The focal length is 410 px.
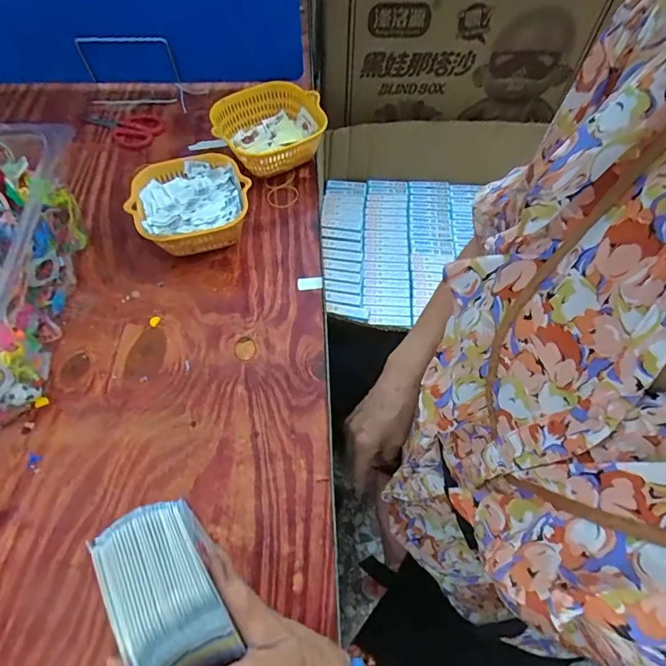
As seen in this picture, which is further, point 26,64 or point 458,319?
point 26,64

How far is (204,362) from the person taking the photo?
0.468 m

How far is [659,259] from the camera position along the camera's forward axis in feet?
0.591

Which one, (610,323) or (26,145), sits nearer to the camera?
(610,323)

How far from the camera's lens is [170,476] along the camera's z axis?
16.14 inches

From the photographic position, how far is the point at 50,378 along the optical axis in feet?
1.501

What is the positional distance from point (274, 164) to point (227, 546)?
0.480 m

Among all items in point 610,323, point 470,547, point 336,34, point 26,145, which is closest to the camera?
point 610,323

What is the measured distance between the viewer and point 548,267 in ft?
0.746

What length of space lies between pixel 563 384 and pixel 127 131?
2.343 feet

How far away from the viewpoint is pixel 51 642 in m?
0.346

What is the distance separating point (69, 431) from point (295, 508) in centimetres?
25.3

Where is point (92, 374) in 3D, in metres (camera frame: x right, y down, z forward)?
(-0.266, 0.046, 0.454)

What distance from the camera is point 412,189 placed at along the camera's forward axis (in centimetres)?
92.5

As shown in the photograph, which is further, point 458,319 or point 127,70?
point 127,70

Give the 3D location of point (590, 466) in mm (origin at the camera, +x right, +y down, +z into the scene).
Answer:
(124, 64, 198)

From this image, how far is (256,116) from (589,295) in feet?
1.935

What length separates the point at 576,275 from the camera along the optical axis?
21.1 centimetres

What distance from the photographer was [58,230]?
0.492 m

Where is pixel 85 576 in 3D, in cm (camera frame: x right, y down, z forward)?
(-22.3, 21.9, 36.9)

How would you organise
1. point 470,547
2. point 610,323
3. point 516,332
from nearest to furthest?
point 610,323, point 516,332, point 470,547

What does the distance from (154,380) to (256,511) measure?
18.4 centimetres

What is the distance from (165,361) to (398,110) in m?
0.695
